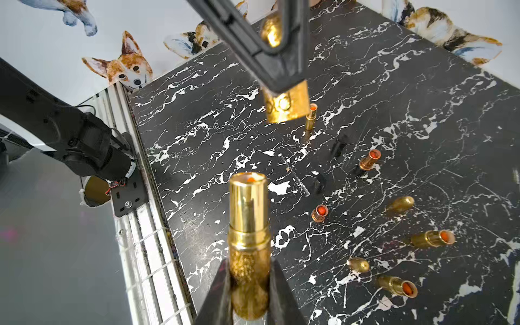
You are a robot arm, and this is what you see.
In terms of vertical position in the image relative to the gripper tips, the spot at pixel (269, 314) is further down.
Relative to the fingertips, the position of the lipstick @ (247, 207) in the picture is higher.
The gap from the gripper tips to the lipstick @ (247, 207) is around 4.4 centimetres.
